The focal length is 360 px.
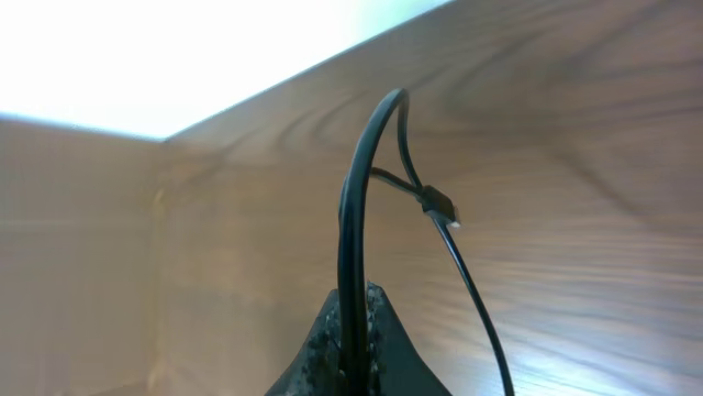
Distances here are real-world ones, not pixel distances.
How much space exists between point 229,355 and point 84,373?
41.9 cm

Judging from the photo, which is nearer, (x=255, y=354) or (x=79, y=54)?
(x=79, y=54)

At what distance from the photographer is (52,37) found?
44.2 centimetres

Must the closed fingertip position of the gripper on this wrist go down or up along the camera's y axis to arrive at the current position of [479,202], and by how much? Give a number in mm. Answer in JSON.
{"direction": "up", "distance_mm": 29}

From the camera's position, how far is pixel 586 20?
280mm

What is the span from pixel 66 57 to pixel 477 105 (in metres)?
0.551

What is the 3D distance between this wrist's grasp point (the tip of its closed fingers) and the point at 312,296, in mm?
405

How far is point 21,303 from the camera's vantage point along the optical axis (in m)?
0.717

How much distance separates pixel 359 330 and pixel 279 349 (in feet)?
1.666

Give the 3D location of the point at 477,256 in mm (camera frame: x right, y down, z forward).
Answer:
(120, 56, 331)

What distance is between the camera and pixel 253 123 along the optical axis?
2.021 feet

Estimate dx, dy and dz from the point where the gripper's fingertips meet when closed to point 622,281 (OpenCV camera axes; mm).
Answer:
(199, 26, 161)

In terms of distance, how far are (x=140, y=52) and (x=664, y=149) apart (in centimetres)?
57.2

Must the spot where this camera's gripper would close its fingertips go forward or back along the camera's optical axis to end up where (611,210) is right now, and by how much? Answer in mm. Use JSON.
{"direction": "forward", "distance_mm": 167}

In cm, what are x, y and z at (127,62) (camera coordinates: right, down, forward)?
(-31.2, -19.0, 50.1)

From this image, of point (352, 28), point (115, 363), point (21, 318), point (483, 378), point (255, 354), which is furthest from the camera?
point (115, 363)

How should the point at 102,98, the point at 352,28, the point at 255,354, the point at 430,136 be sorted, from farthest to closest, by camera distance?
the point at 102,98 → the point at 255,354 → the point at 352,28 → the point at 430,136

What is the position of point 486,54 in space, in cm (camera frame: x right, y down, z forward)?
(13.1, -13.4, 33.6)

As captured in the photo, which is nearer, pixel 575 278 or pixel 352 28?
pixel 575 278

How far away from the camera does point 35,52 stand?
1.582 feet

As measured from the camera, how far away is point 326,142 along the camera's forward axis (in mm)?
482

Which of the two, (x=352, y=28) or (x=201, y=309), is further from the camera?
(x=201, y=309)

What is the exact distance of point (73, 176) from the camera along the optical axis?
0.790m

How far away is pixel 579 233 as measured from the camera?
27.6cm

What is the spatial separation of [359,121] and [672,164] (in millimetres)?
298

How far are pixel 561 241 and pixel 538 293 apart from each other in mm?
47

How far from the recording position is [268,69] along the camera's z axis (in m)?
0.521
